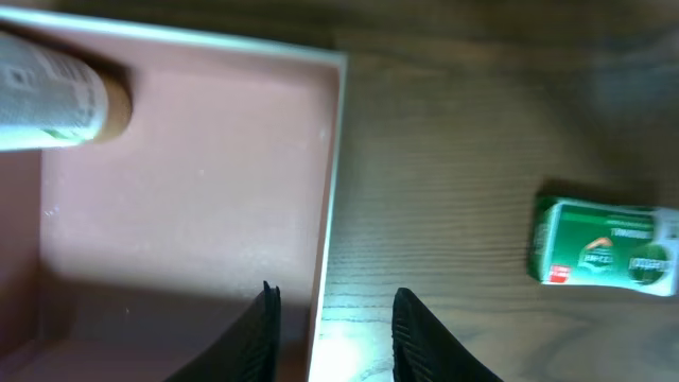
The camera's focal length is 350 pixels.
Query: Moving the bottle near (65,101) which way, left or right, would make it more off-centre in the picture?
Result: Left
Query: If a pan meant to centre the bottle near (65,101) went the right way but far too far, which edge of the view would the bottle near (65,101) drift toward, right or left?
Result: Right
